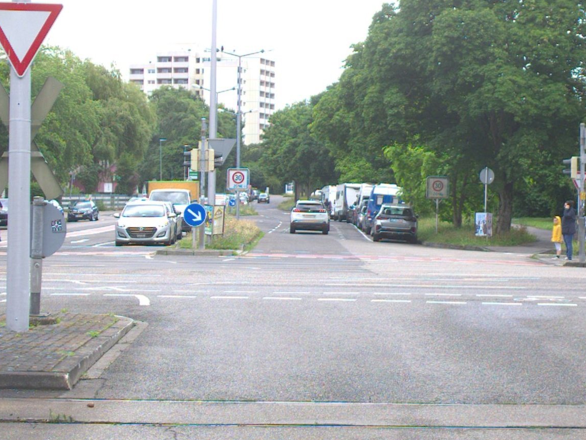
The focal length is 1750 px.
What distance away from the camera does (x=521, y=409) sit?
13147mm

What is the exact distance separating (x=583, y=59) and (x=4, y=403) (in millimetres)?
54770

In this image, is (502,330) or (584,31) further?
(584,31)

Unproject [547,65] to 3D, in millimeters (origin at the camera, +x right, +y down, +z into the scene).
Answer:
(9649, -5796, 66605)

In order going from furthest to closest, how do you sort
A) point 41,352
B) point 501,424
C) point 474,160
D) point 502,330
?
1. point 474,160
2. point 502,330
3. point 41,352
4. point 501,424

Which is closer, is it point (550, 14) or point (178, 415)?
point (178, 415)

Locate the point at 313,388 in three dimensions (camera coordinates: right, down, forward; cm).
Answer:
(16, 133, 1398)

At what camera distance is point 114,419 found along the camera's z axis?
12058 mm

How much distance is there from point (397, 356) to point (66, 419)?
4951 mm

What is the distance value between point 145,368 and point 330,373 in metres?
1.61

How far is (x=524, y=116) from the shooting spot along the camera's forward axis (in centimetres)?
6969

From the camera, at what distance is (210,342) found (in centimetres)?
1716

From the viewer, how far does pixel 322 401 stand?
13443mm

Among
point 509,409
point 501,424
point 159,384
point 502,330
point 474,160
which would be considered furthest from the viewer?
point 474,160

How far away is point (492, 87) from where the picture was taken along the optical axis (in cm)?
6569

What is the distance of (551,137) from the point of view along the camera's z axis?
212 ft

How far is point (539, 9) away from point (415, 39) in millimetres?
4816

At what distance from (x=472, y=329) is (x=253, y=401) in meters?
5.49

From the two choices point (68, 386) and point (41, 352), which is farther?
point (41, 352)

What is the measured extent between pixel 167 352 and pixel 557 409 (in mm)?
4382

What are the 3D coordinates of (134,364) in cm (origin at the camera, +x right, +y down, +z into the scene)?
(-138, 125, 1526)

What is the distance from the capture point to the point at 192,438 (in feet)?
36.5

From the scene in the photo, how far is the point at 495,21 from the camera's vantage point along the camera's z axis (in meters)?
64.6
